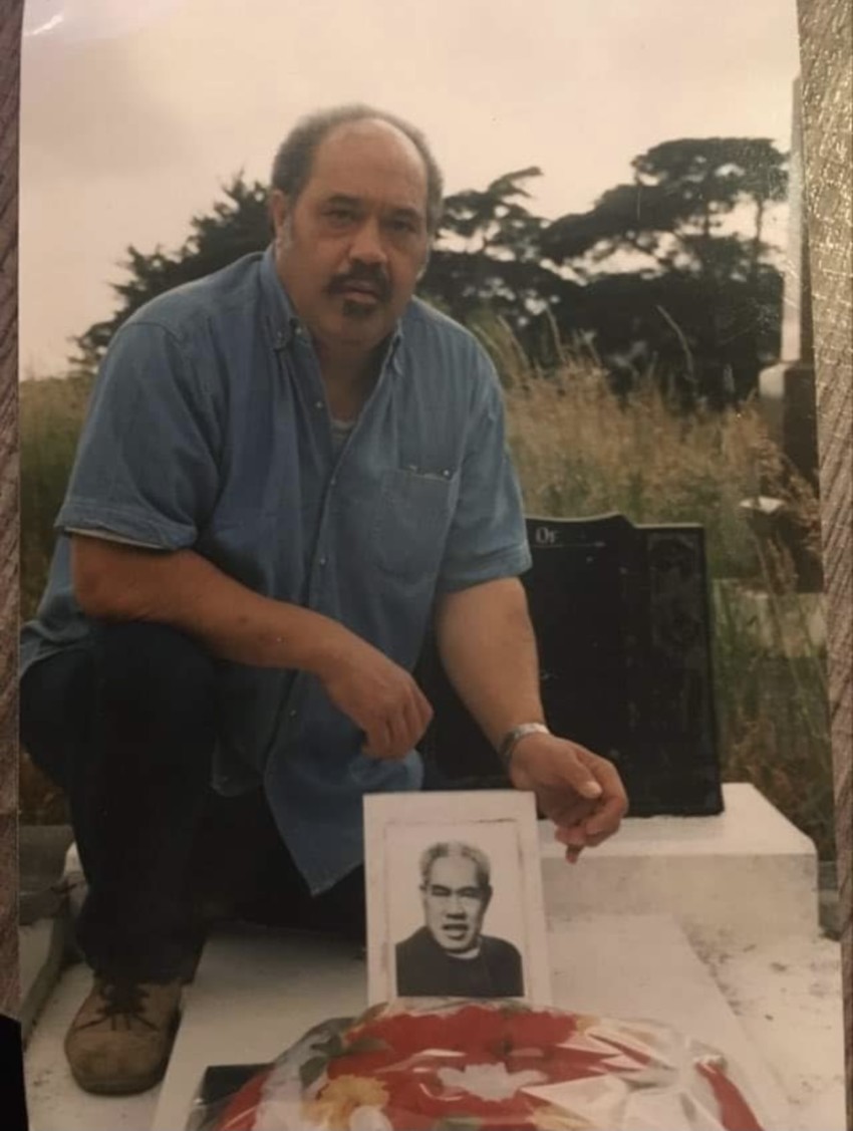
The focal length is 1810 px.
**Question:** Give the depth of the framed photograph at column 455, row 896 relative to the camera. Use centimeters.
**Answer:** 180.0 cm

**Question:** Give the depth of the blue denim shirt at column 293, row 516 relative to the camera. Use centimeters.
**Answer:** 180.6 cm

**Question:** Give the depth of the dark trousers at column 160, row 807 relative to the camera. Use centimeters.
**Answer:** 180.9 cm

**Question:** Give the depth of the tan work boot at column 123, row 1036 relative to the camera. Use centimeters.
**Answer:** 178.8 cm

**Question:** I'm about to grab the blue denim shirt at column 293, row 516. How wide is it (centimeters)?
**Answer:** 61.9 cm

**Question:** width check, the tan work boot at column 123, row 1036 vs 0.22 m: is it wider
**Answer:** no

